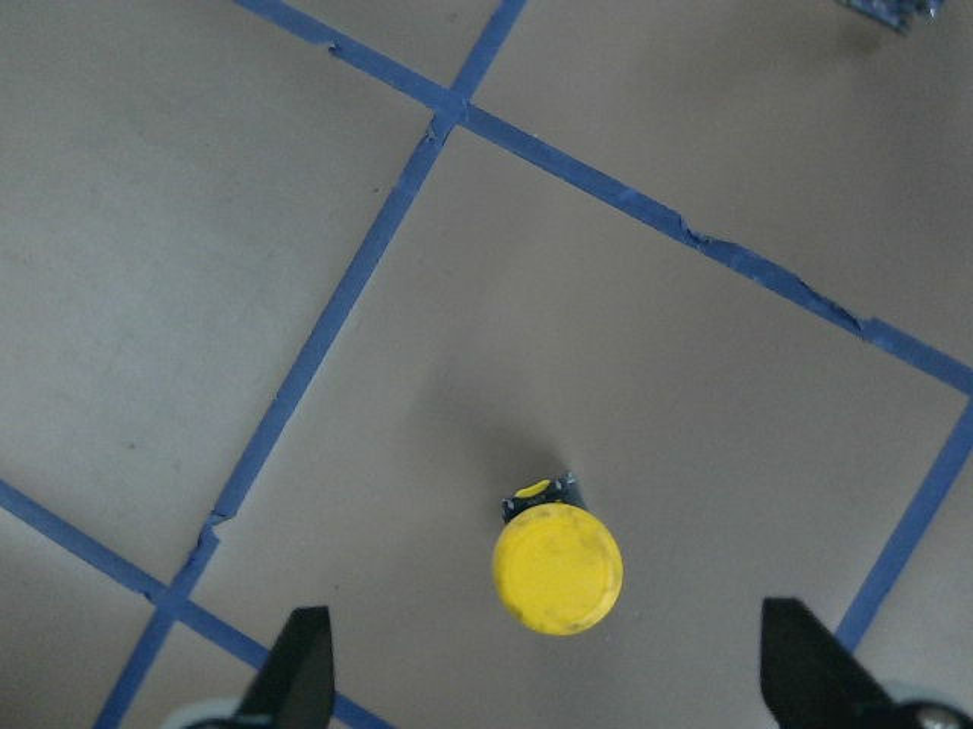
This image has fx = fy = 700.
<question>Fingertips: closer than 10cm to the yellow button @ (555, 555)? Answer yes or no.</question>
<answer>Yes</answer>
